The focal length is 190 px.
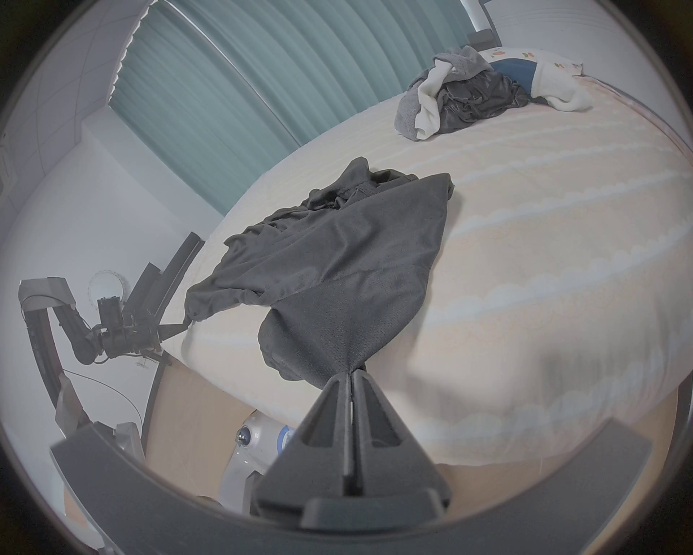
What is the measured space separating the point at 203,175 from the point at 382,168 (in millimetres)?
2621

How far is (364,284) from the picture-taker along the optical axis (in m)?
0.152

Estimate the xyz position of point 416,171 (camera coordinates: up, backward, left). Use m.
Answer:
(0.151, -0.236, -0.101)

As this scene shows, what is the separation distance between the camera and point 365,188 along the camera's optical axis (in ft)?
0.714

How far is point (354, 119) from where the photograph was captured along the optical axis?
0.840 metres

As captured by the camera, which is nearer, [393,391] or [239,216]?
[393,391]

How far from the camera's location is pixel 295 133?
139.8 cm

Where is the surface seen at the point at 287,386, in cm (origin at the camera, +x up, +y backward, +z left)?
(-10.3, -15.9, 5.6)

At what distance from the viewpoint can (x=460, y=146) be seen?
0.722 feet

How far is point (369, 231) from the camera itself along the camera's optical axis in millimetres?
173

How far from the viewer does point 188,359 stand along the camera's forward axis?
32.4cm

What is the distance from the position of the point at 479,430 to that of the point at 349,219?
0.641 feet

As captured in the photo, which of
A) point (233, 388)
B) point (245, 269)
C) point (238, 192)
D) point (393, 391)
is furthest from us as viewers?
point (238, 192)

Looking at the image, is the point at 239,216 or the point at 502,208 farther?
the point at 239,216

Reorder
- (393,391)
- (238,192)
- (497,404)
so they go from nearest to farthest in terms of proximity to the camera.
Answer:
(497,404) < (393,391) < (238,192)

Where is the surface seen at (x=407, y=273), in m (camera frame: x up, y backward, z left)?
(0.003, -0.139, -0.047)

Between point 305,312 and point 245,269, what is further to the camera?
point 245,269

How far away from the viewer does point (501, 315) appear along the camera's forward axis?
99mm

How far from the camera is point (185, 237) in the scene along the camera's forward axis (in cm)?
200.5

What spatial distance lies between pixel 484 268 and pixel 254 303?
0.878 feet

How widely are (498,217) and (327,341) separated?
0.592ft

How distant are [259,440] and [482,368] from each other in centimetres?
45.1

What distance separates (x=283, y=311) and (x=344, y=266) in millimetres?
73
